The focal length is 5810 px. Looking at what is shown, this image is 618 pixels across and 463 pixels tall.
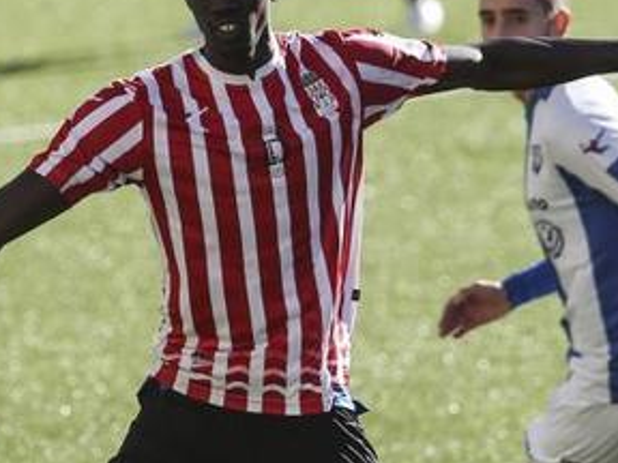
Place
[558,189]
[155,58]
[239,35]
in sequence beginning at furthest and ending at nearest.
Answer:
[155,58] > [558,189] > [239,35]

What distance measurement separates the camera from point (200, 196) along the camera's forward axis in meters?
11.3

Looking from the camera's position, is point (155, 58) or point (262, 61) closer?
point (262, 61)

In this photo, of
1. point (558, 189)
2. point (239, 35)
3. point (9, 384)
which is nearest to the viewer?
point (239, 35)

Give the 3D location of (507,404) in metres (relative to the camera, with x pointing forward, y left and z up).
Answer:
(19.38, -0.66, -0.58)

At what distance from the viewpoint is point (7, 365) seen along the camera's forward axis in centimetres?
2059

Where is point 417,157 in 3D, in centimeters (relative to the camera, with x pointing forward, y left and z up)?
(2664, -50, 34)

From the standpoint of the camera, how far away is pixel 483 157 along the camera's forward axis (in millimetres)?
26502

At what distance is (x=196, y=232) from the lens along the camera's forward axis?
11.3 meters

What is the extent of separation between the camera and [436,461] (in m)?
18.1

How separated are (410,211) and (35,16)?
34.5 ft

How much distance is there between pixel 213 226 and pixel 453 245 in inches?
483

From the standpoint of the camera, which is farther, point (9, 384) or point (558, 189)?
point (9, 384)

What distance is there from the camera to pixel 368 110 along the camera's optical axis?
38.0 feet

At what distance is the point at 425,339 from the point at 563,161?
7.32m

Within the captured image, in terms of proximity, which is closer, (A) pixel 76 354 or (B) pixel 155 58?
(A) pixel 76 354

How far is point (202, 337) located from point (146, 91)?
530 millimetres

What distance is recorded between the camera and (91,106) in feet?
37.2

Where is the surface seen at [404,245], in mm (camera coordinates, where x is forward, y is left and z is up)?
(23656, -389, -57)

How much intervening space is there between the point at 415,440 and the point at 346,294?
273 inches

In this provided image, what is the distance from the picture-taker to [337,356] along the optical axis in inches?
457

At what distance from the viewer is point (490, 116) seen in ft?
92.4

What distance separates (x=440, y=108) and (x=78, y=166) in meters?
17.5
